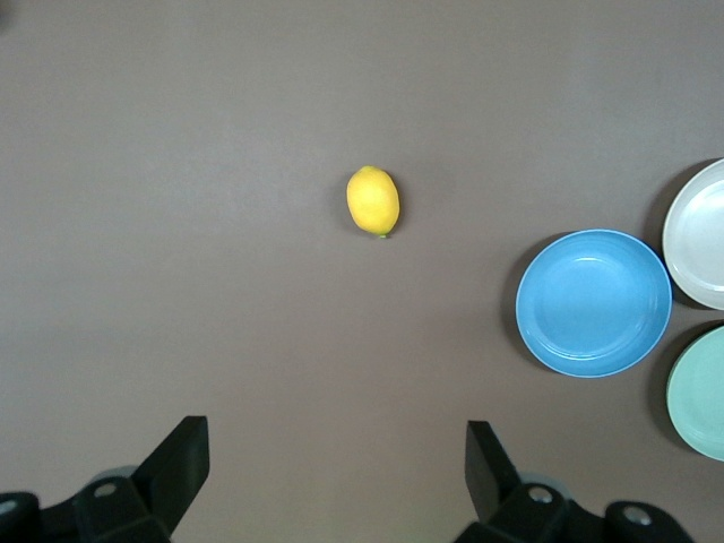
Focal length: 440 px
What is the depth value of the lemon at (x=373, y=201)? Report lengths in cm.
About 52.8 cm.

Work out how far the lemon at (x=373, y=201) is from the spot at (x=125, y=318). Report lengths in cm.
About 40.4 cm.

camera to the spot at (x=498, y=167) distance pls
Report lengths in cm.
About 57.0 cm.

